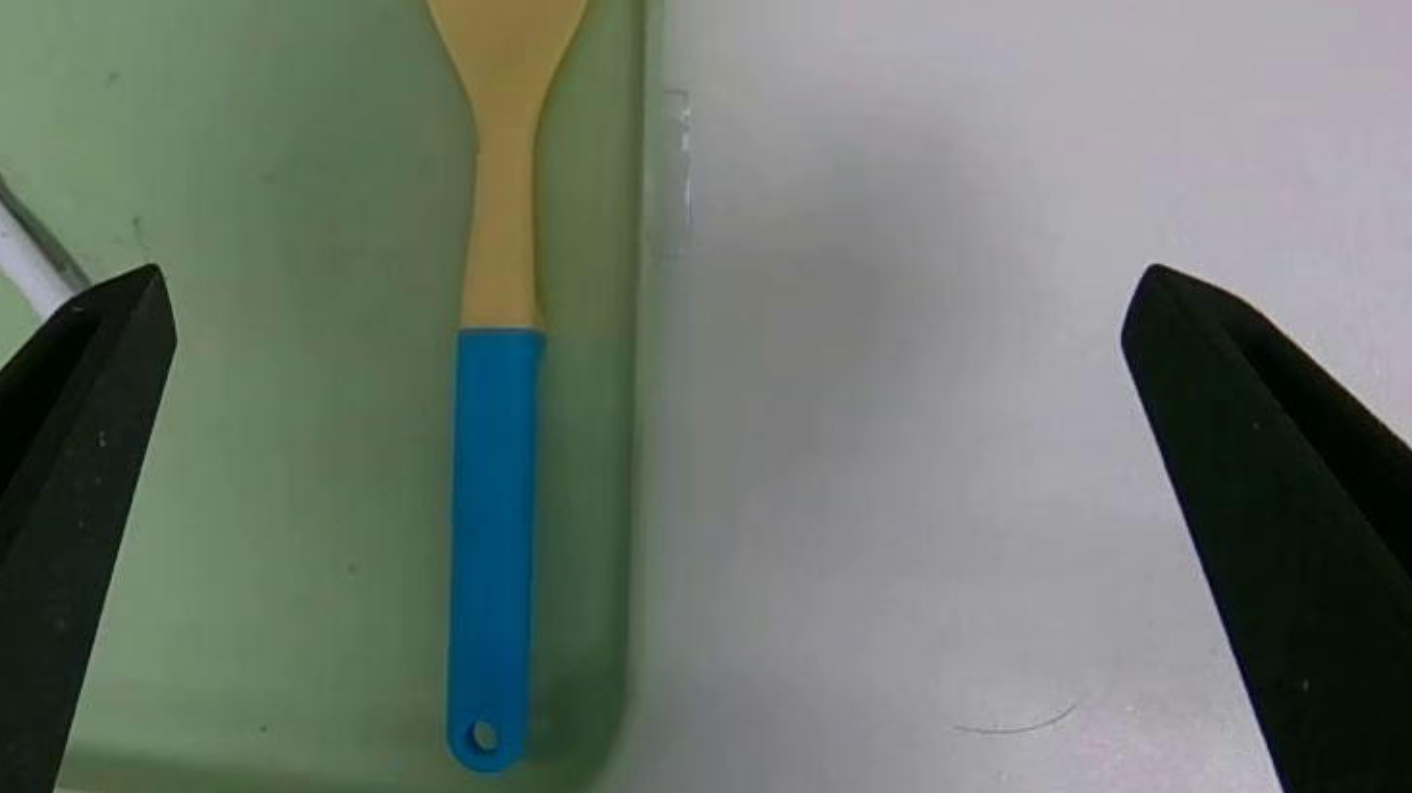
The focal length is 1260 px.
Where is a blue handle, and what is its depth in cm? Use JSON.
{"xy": [496, 351], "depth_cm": 22.2}
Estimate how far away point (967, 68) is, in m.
0.22
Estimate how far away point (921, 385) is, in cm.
22.1
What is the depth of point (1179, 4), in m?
0.21
